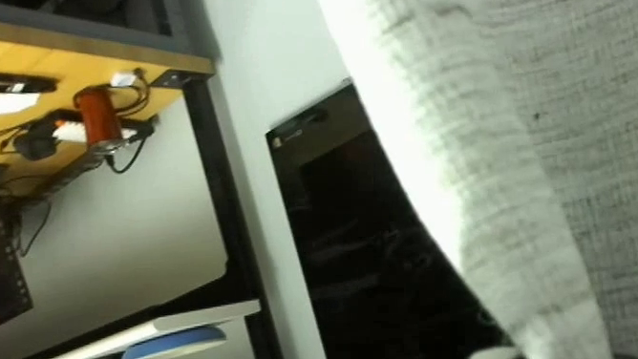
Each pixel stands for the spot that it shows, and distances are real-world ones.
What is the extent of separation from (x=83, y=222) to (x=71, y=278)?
21.1 cm

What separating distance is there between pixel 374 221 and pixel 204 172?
606mm

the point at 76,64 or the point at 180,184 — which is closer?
the point at 76,64

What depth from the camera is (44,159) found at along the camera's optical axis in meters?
2.130

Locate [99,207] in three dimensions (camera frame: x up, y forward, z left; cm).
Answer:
(-10.1, 247.0, 72.8)

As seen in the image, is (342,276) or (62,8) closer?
(342,276)

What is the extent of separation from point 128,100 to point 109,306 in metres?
0.782

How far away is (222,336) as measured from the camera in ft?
5.861

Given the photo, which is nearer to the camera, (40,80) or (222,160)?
(40,80)

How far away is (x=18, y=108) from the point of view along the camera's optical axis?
1.869 m

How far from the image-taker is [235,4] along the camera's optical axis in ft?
6.582

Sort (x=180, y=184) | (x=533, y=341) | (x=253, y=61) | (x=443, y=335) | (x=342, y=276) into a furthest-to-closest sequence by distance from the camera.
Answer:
(x=180, y=184) > (x=253, y=61) > (x=342, y=276) > (x=443, y=335) > (x=533, y=341)

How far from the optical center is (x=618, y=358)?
0.400 feet

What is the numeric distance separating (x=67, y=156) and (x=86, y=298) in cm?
52.1

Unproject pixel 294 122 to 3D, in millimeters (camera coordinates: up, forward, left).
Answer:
(146, 1877, 60)

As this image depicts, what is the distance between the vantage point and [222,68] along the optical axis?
6.723 feet

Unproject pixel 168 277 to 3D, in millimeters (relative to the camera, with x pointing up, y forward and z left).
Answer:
(-308, 2234, 462)

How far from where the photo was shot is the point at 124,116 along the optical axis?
82.65 inches

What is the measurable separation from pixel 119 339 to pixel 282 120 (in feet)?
2.240

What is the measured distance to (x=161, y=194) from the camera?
226.1 centimetres

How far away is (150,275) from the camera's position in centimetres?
229.1

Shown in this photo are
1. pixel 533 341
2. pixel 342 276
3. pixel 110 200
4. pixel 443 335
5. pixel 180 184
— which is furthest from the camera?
pixel 110 200

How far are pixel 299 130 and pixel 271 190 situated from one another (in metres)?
0.192
